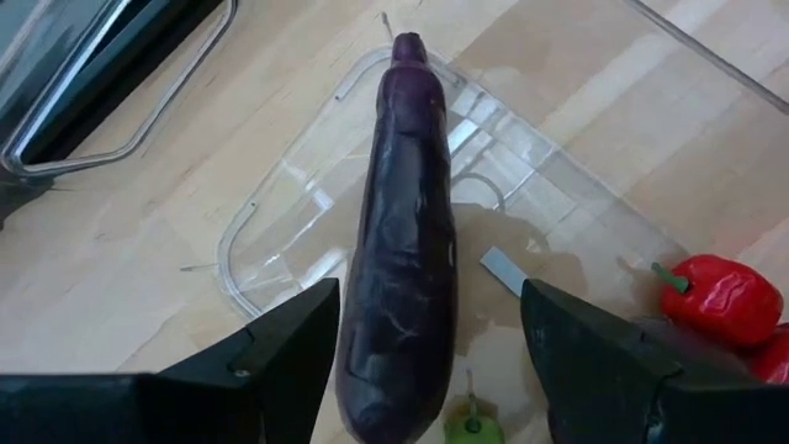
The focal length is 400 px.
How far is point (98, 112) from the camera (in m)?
0.194
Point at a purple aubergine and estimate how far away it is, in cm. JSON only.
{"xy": [401, 248], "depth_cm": 12.0}
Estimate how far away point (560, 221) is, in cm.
17.0
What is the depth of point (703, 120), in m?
0.163
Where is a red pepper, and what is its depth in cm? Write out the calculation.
Position in the image: (721, 300)
Opposite edges: (699, 332), (728, 260)
Apparent span = √((728 - 699)² + (332 - 260)²) = 78 px
Physical span ≈ 2.8 cm
Depth = focal length × physical span / apparent span = 400 × 2.8 / 78 = 14.4 cm
